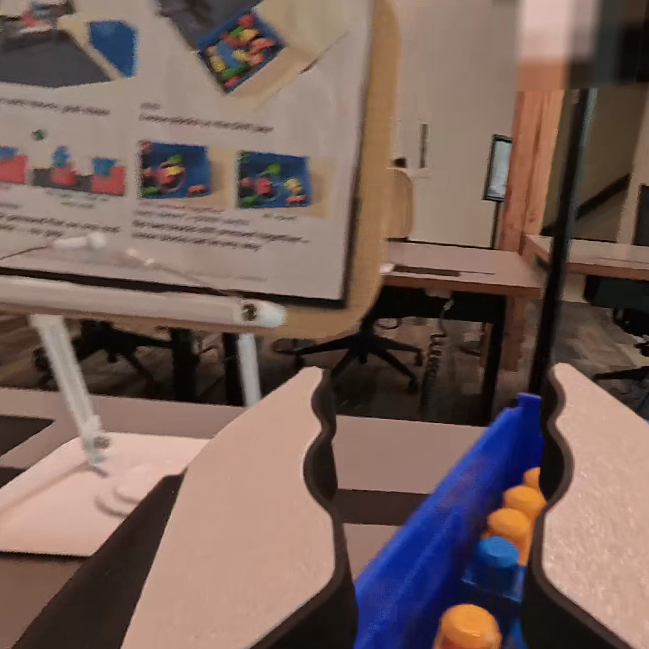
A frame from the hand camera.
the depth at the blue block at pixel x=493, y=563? The camera is 26.2 cm from the blue block at pixel x=493, y=563.
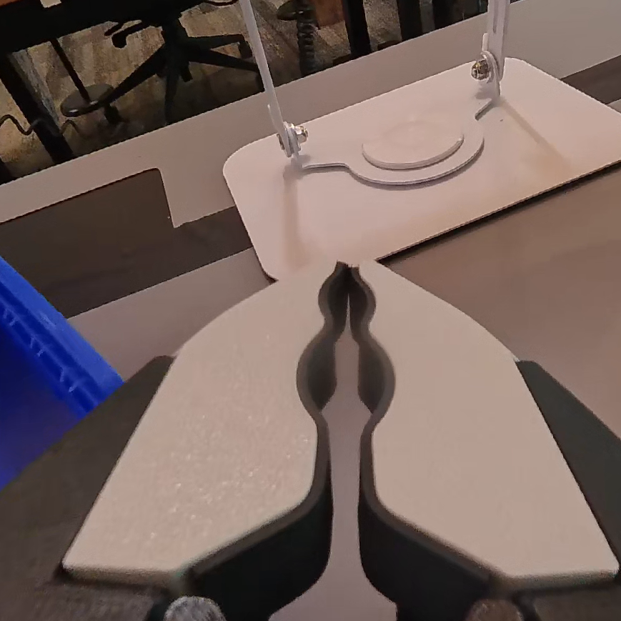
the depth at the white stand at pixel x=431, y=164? The camera is 32.8 cm from the white stand at pixel x=431, y=164.
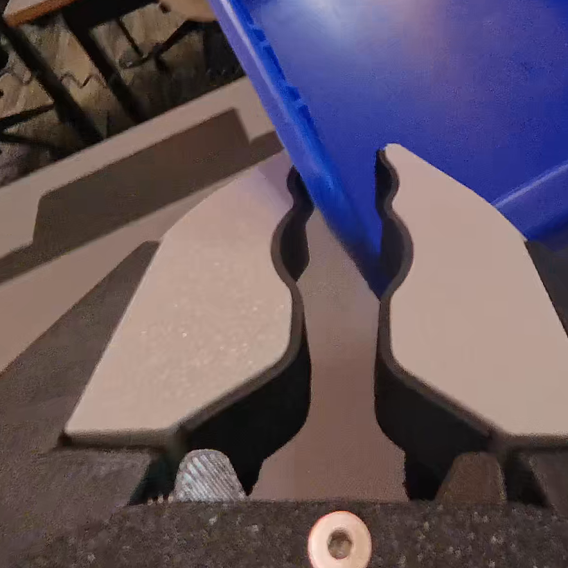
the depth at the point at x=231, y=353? The camera is 7.7 cm from the point at x=231, y=353.
